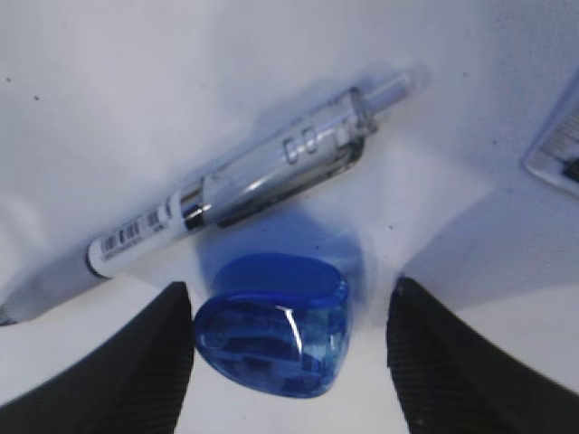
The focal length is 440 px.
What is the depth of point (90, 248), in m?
0.123
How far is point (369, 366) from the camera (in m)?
0.139
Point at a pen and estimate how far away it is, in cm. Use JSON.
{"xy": [320, 145], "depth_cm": 9.5}
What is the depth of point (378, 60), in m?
0.093
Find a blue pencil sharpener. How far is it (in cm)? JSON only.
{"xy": [272, 332], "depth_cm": 11.3}
